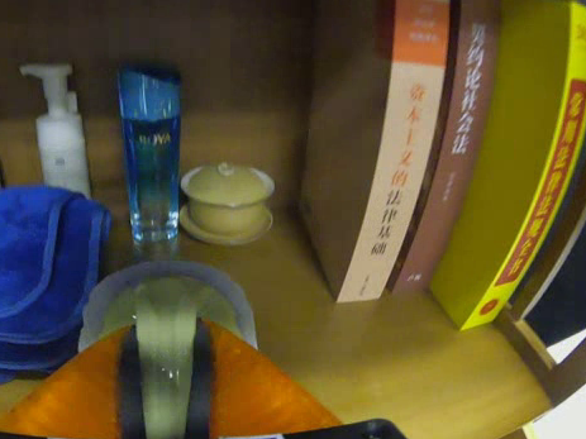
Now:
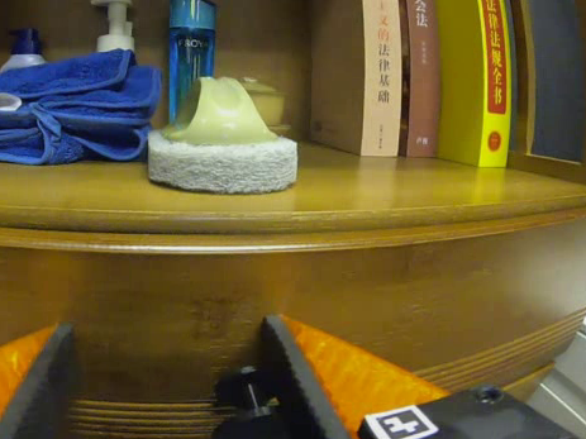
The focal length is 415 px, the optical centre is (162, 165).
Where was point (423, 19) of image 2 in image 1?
[462, 144]
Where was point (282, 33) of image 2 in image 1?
[274, 87]
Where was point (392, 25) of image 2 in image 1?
[417, 160]
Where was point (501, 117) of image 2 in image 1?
[510, 285]
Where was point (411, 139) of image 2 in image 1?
[403, 276]
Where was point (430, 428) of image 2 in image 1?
on the gripper
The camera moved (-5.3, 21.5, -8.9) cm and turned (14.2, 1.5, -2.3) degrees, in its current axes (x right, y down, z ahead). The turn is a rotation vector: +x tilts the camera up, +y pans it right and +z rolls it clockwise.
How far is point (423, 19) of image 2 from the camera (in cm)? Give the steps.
Match in image 1: (462, 144)
Lens distortion: too large to triangulate
Depth ~ 32.7 cm
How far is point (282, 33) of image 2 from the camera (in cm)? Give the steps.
Match in image 1: (274, 87)
Lens distortion: too large to triangulate
Depth ~ 50.6 cm
